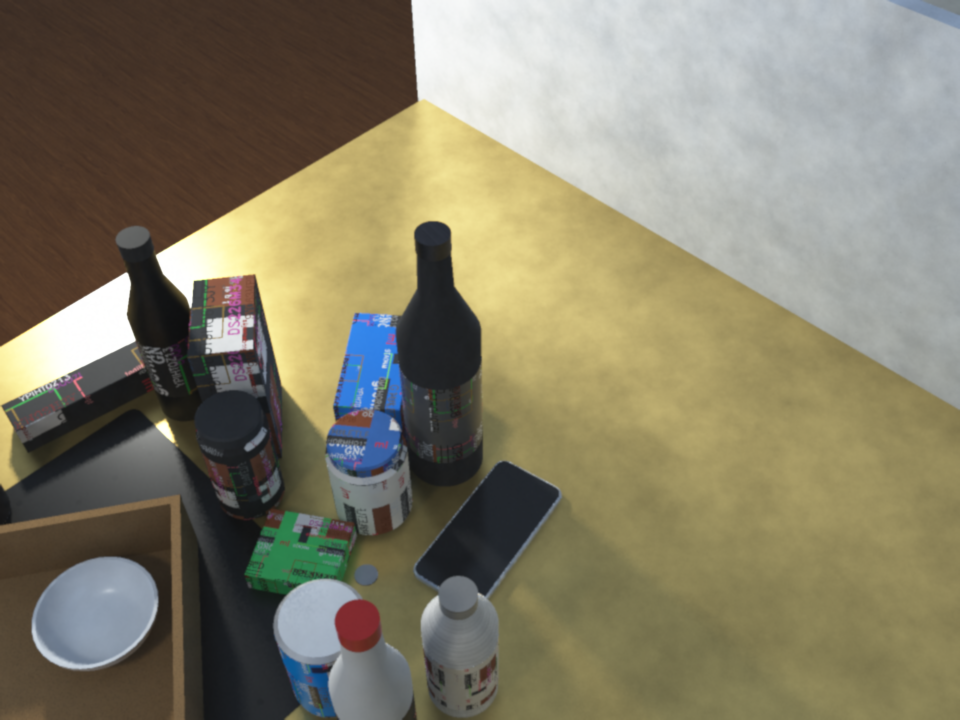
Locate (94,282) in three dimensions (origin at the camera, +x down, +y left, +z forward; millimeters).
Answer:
(-185, 920, 2487)

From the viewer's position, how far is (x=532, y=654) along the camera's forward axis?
0.917 metres

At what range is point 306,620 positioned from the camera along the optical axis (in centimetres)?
82.0

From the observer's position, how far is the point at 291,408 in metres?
1.103

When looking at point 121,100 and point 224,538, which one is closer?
point 224,538

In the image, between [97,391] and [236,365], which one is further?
[97,391]

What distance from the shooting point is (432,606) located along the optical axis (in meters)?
0.812

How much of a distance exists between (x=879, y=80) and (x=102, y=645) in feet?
2.822

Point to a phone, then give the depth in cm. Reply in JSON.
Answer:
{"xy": [490, 529], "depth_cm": 99.2}

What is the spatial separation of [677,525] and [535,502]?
0.453ft

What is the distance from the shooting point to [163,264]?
4.108 feet

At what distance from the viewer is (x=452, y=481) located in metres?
1.030

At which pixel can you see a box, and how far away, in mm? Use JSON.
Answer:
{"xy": [299, 551], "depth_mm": 958}

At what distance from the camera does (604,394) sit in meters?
1.111

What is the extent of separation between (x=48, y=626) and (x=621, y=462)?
0.555 meters

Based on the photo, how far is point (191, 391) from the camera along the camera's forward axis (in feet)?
3.491

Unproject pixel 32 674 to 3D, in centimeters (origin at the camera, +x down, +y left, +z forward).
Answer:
(27.3, 38.9, 90.6)

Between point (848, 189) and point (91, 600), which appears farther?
point (848, 189)

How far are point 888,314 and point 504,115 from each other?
55.2cm
